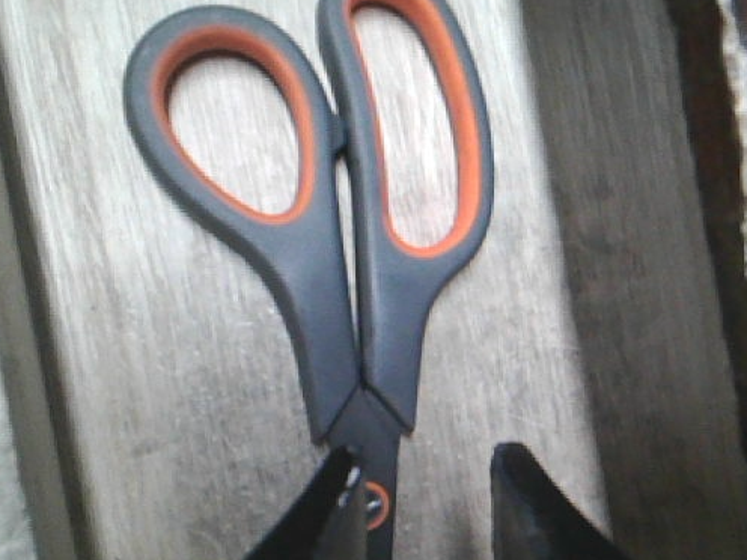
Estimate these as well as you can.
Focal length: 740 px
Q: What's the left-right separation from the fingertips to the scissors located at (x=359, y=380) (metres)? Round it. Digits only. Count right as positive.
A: -0.02
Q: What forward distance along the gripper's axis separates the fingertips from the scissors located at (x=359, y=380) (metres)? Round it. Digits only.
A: 0.05
